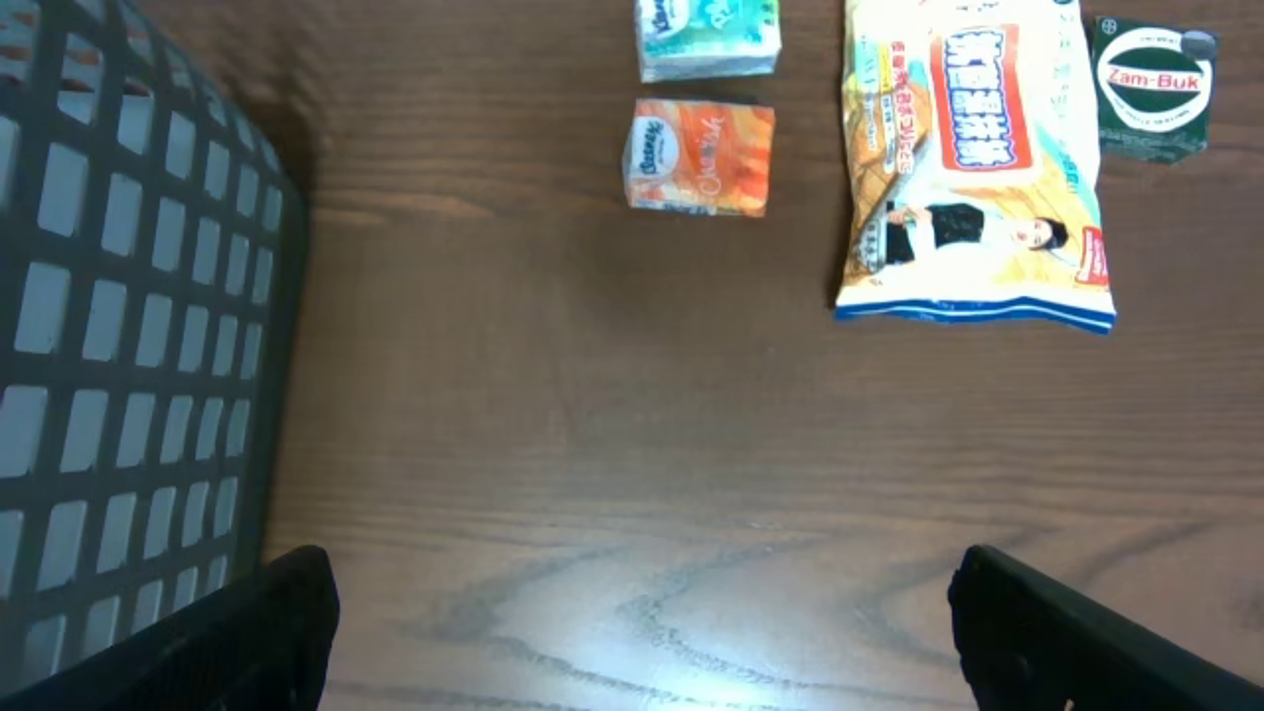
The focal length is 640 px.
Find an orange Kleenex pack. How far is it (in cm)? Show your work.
Position in the image: (700, 141)
Opposite edges: (625, 151), (768, 163)
Size in pixels = √((768 − 625)² + (163 − 151)²) = 144 px
Real size ≈ 7.3 cm
Depth = focal length × real size ÷ size in pixels = 640 × 7.3 ÷ 144 = 32.4 cm
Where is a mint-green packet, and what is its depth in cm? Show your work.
Position in the image: (704, 38)
Opposite edges: (638, 41), (781, 41)
Size in pixels = 781 − 638 = 143 px
Real size ≈ 7.3 cm
Depth = focal length × real size ÷ size in pixels = 640 × 7.3 ÷ 143 = 32.7 cm
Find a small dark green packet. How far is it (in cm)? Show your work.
Position in the image: (1152, 60)
Opposite edges: (1096, 85), (1210, 98)
Size in pixels = √((1210 − 1096)² + (98 − 85)²) = 115 px
Real size ≈ 5.5 cm
Depth = focal length × real size ÷ size in pixels = 640 × 5.5 ÷ 115 = 30.6 cm
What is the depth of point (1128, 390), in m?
0.33
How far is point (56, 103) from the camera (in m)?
0.18
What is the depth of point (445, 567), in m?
0.33
